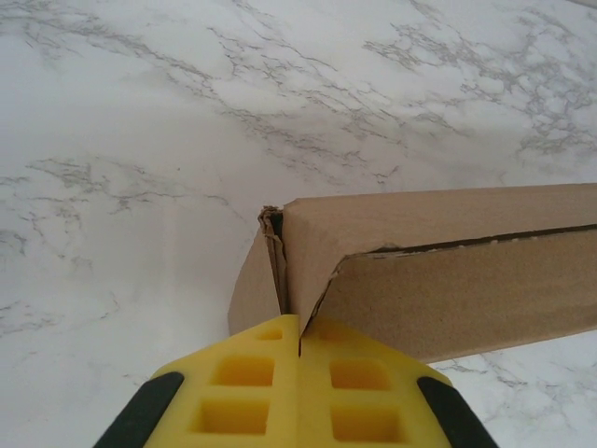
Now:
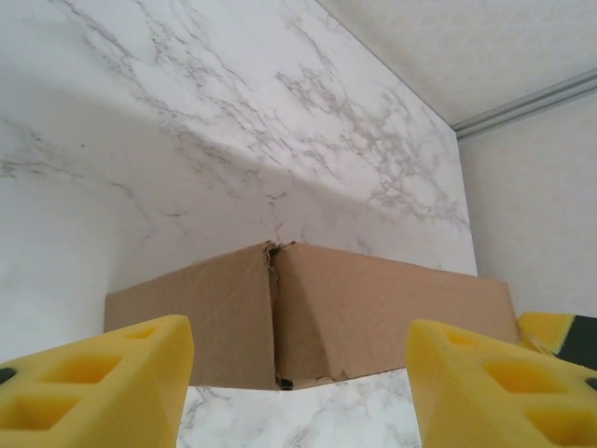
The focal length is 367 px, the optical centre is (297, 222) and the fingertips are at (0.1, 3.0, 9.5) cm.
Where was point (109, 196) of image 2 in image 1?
[207, 209]
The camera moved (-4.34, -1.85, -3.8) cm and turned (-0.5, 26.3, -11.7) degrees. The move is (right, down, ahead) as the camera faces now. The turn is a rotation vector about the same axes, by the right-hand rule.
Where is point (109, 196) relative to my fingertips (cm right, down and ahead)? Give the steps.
In image 1: (207, 209)
Lens distortion: small
Without the rotation = (207, 209) rotated by (0.5, -26.3, 11.7) degrees = (-4, 159)
Parallax in x = -4 - 109 = -113 px
Pixels from centre = -4 - 297 = -301 px
Depth = (focal length · move right - pixels from centre · move ahead) / parallax = (367 · (-4.34) - (-301) · (-3.8)) / (-113) = (-1592.78 - 1143.8) / (-113) = -2736.58 / (-113) = 24.2 cm
Right of the camera = (x - centre x) · depth / focal length = (109 - 297) · 24.2 / 367 = -12.4 cm
Down from the camera = (y - centre y) · depth / focal length = (196 - 222) · 24.2 / 367 = -1.7 cm
Offset = (right, down, depth) - fingertips = (-12.4, -1.7, 24.2) - (0.1, 3.0, 9.5) = (-12.5, -4.7, 14.7) cm
Between the fingers? no
